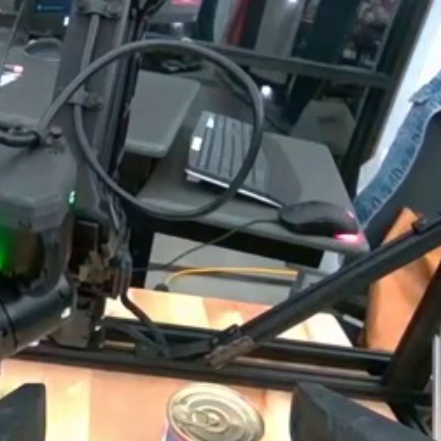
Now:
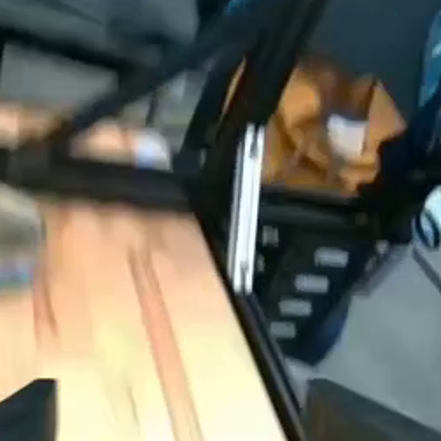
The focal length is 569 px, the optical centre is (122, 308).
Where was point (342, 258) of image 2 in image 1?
out of view
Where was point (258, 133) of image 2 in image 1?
out of view
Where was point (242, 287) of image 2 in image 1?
out of view
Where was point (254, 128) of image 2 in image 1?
out of view
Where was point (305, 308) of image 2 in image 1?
out of view
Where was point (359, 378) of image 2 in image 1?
out of view
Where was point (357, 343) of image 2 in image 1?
out of view
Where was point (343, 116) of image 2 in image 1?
out of view
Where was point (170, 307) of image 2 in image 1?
out of view
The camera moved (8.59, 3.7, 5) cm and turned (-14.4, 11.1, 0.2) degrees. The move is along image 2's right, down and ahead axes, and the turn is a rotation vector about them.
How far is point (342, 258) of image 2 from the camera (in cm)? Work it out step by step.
Match in image 1: out of view, so can't triangulate
Estimated depth ≈ 68.1 cm
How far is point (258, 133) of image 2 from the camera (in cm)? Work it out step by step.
Match in image 1: out of view, so can't triangulate
Estimated depth ≈ 54.7 cm
